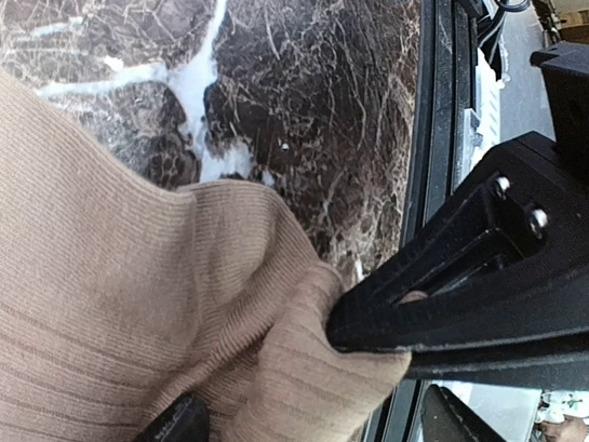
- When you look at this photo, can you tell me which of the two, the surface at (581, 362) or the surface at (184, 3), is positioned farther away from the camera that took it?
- the surface at (184, 3)
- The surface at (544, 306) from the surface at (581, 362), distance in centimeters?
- 2.6 cm
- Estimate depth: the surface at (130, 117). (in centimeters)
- 8.3 cm
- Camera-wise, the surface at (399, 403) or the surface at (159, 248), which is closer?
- the surface at (159, 248)
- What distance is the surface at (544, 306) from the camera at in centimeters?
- 6.0 cm
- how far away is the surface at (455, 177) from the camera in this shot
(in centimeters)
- 20.7 cm
